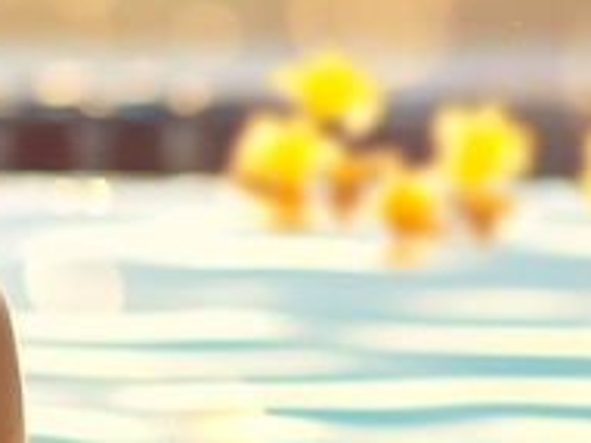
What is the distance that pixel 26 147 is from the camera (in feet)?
23.2

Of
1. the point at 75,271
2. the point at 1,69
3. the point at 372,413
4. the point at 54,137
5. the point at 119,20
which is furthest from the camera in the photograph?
the point at 119,20

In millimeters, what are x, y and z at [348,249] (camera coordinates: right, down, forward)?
(115, 61, 5706)

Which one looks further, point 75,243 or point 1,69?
point 1,69

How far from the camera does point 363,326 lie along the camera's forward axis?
484 cm

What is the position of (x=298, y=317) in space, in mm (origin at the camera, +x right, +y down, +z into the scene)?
(6, 182, 4910)

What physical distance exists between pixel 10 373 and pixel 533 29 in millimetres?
19172

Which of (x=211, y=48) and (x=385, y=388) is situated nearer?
(x=385, y=388)

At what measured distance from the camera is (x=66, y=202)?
605cm

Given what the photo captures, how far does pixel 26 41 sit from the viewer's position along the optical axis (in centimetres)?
2047

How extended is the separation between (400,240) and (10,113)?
1640 mm

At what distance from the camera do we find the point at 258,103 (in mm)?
7433

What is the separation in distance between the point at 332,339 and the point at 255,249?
927 millimetres

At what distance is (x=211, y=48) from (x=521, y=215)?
14.3 metres

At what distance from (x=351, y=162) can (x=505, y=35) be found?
14.4 m

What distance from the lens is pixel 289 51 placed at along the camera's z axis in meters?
20.2

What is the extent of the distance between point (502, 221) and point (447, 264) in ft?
2.10

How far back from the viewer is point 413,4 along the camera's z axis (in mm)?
22190

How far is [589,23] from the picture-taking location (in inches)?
813

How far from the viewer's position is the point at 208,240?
569 centimetres

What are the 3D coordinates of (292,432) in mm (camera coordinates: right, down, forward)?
(-5, 325, 3987)

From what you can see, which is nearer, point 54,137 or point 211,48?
point 54,137

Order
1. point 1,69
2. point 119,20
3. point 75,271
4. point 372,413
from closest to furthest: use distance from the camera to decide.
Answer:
point 372,413
point 75,271
point 1,69
point 119,20
